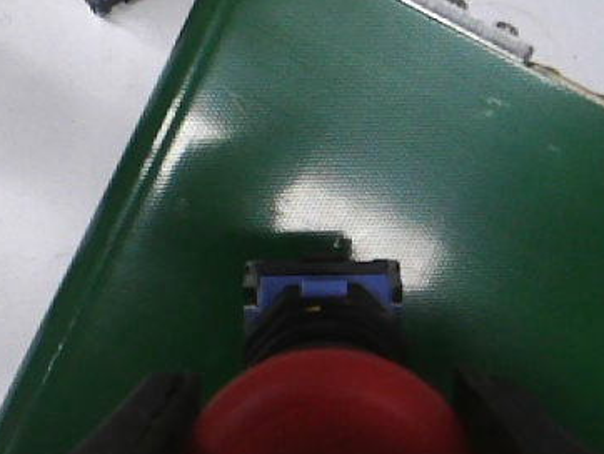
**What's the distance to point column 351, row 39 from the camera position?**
19.8 centimeters

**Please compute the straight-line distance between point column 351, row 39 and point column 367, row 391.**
11.5 centimeters

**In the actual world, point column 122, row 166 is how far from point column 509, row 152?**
9.5 centimeters

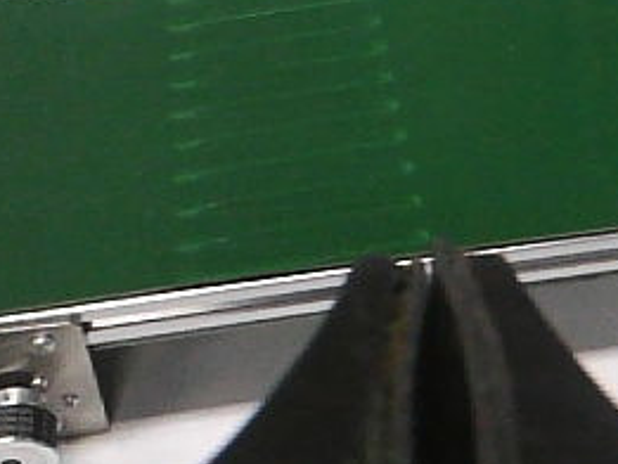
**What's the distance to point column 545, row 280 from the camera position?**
38.7 centimeters

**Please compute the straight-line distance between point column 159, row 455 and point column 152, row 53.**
14.2 centimeters

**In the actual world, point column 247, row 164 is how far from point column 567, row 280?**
11.5 centimeters

